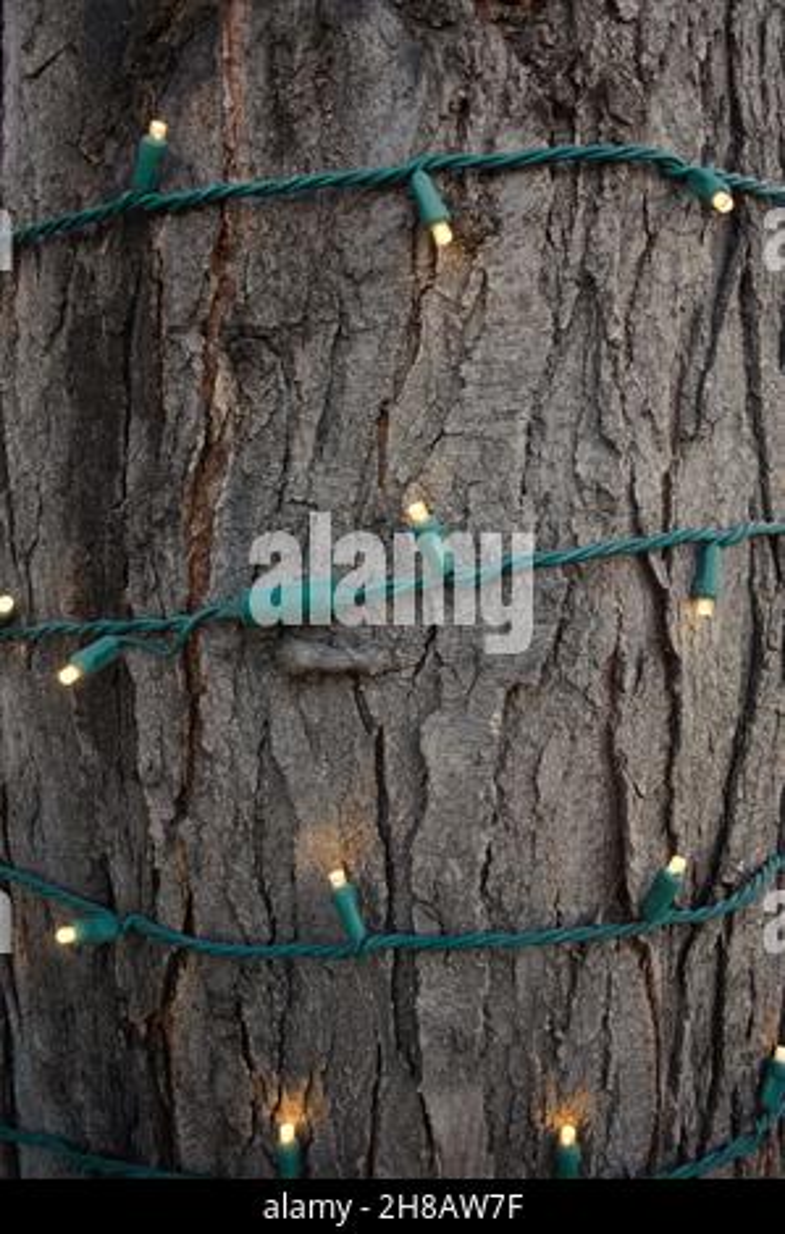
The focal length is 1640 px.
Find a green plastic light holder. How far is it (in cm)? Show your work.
Location: (347, 907)
Edges: (337, 870), (358, 946)
Size in pixels = √((358 − 337)² + (946 − 870)²) = 79 px
True size ≈ 3.8 cm
Distance = focal length × true size ÷ size in pixels = 1640 × 3.8 ÷ 79 = 78.9 cm
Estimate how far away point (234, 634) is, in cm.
80.0
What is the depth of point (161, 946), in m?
0.82
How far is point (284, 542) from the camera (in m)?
0.79
